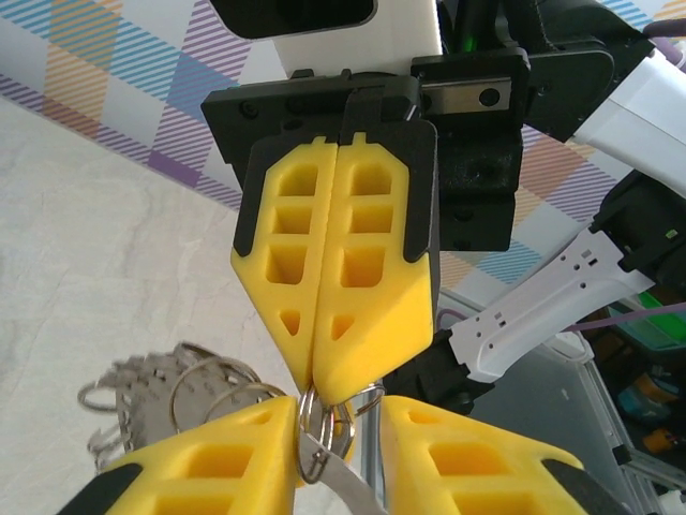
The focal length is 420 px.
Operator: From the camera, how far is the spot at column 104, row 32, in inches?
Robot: about 23.6 in
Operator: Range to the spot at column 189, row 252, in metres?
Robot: about 0.576 m
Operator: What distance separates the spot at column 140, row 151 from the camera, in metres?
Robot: about 0.712 m
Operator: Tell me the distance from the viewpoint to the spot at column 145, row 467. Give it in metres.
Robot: about 0.064 m
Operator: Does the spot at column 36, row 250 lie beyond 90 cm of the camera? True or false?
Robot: false
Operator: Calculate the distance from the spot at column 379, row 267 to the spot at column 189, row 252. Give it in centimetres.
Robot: about 52.0 cm
